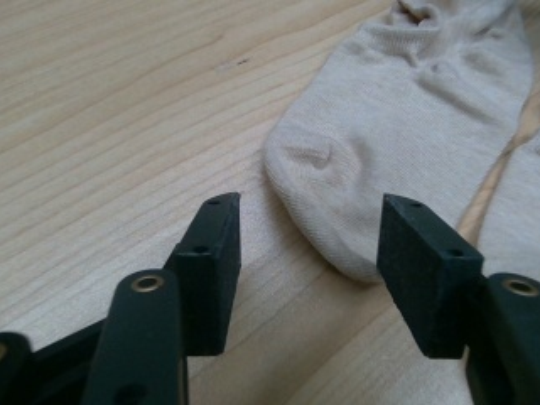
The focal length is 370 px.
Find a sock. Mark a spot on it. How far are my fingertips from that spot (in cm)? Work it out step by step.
Where the fingertips would meet: at (307, 209), depth ≈ 11.2 cm
Sock: at (397, 125), depth ≈ 14.1 cm
Ahead = object depth − fingertip depth = 14.1 − 11.2 = 2.9 cm
Right of the fingertips ≈ 3.7 cm
Down from the fingertips ≈ -3.2 cm
Total distance = √(ahead² + right² + down²) = √(2.9² + 3.7² + (-3.2)²) = 5.7 cm
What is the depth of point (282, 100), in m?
0.157
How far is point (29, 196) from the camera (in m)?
0.126
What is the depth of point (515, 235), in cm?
12.5
